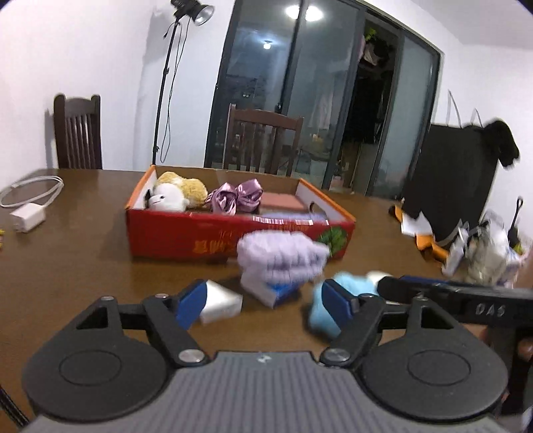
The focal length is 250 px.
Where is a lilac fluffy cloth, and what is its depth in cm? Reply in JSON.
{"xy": [285, 257], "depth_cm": 25.2}
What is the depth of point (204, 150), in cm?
189.3
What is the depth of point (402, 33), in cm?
173.4
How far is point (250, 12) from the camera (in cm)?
152.9
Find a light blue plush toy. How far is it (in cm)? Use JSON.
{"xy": [320, 322], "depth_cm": 23.8}
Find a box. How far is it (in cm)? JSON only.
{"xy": [189, 235], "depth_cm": 30.0}
